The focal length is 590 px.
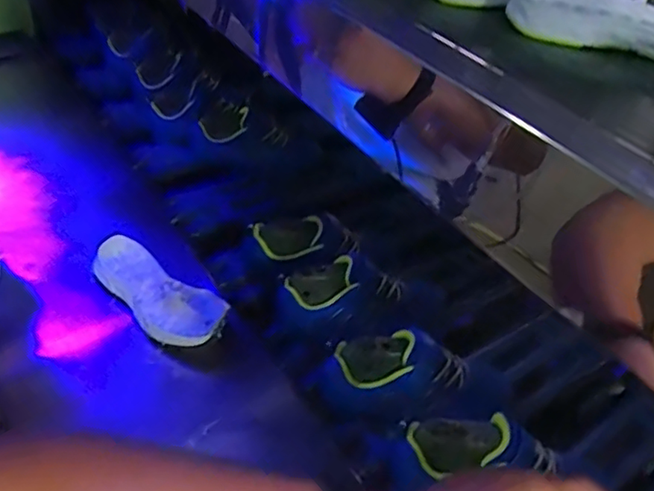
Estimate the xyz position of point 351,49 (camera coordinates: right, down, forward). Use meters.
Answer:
(0.035, -0.279, 0.842)

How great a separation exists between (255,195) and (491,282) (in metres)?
0.357

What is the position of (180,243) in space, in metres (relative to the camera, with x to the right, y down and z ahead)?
(-0.191, -0.002, 0.754)

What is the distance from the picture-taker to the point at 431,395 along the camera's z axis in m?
0.582

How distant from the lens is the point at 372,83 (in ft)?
2.803

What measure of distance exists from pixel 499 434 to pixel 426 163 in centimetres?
45.2

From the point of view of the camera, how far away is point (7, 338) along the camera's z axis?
59.5 centimetres

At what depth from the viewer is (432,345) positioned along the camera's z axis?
581 millimetres

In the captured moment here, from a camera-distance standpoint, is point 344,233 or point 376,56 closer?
point 344,233

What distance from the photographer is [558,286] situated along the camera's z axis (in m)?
0.582

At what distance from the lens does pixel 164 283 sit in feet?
2.002

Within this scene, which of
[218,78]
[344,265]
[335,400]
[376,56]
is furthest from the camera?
[218,78]

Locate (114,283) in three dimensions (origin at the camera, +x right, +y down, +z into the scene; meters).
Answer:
(-0.224, 0.040, 0.606)

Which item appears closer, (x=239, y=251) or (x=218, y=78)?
(x=239, y=251)

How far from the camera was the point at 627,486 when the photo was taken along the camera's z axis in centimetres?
59.5

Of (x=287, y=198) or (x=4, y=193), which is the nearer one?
(x=4, y=193)

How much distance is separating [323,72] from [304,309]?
0.392 m

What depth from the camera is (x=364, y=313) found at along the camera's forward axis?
649 millimetres

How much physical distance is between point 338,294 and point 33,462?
38.7 cm

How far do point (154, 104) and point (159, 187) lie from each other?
0.157m

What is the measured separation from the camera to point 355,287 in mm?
639

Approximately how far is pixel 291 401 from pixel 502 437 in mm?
197

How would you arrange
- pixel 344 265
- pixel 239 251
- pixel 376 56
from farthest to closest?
pixel 376 56 > pixel 239 251 > pixel 344 265
